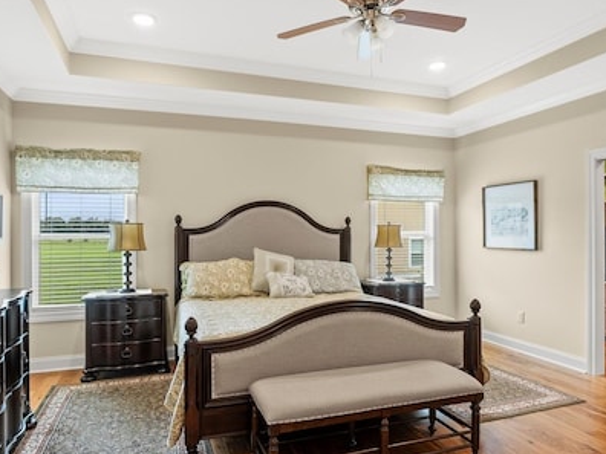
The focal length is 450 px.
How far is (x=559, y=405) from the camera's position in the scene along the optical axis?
10.8 feet

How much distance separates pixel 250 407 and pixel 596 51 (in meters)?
3.55

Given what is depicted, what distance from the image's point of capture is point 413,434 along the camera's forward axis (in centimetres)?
282

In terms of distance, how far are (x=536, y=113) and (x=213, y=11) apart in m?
3.27

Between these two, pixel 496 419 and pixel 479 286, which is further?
pixel 479 286

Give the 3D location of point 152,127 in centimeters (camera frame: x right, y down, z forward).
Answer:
(-147, -96, 439)

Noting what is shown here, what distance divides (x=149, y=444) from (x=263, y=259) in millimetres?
2001

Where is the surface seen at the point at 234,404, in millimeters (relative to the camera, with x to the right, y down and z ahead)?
(-375, 977, 2429)

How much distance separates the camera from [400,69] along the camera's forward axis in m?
4.38

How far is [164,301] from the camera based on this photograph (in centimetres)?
399

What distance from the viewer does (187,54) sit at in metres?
3.96

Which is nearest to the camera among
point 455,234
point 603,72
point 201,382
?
point 201,382

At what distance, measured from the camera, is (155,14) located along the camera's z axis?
3.29 m

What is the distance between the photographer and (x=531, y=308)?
4601mm

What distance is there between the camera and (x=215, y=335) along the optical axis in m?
2.48

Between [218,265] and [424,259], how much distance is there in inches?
105

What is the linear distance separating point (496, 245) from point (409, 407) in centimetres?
323

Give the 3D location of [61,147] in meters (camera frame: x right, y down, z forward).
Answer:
(-2.22, -0.73, 4.13)

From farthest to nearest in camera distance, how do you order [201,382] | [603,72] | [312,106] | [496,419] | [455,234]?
[455,234] → [312,106] → [603,72] → [496,419] → [201,382]

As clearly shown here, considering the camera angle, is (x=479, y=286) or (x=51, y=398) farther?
(x=479, y=286)

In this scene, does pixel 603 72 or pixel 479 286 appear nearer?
pixel 603 72

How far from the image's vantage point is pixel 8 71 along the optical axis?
362 cm

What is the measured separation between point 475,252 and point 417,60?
240cm
